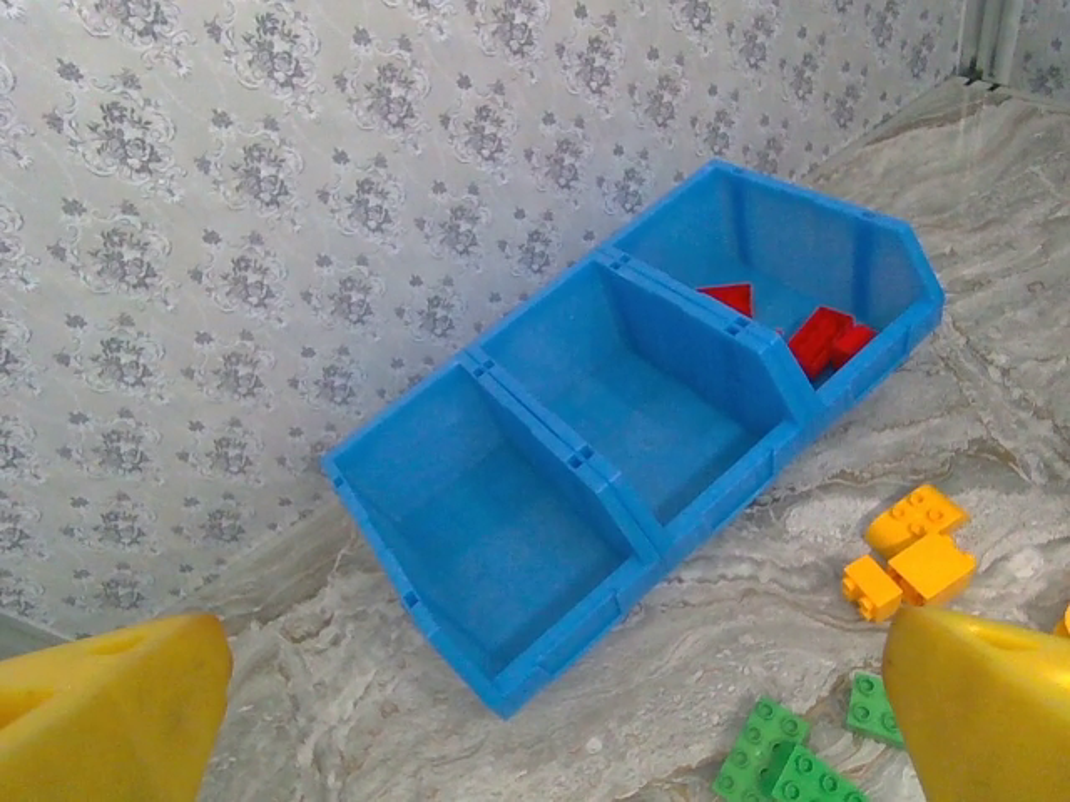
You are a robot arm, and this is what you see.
Looking at the picture, is the blue three-compartment bin at (644, 408) down or up from the small green plastic lego brick at (771, 725)? Just say which.
A: up
B: down
Answer: A
The orange brick at (871, 588) stays where it is. Does the small green plastic lego brick at (771, 725) need to move up or down in the image to get there?
A: down
B: up
Answer: B
Compared with 56 cm, is the blue three-compartment bin at (644, 408) narrower?
A: Yes
B: No
Answer: A
What is the depth of the small green plastic lego brick at (771, 725) relative to the blue three-compartment bin at (644, 408), as seen from the camera: closer or farther?
A: closer
B: farther
Answer: A
To get the orange brick at (871, 588) over to the blue three-compartment bin at (644, 408), would it have to go right or left in the image?
A: right
B: left
Answer: B
In this wrist photo, which way must the small green plastic lego brick at (771, 725) be shifted sideways to sit at the horizontal centre?
A: left
B: right
Answer: A
Is the orange brick at (871, 588) closer to the camera than the blue three-compartment bin at (644, 408)? Pick closer if so, farther if not.
A: closer
B: farther
Answer: A
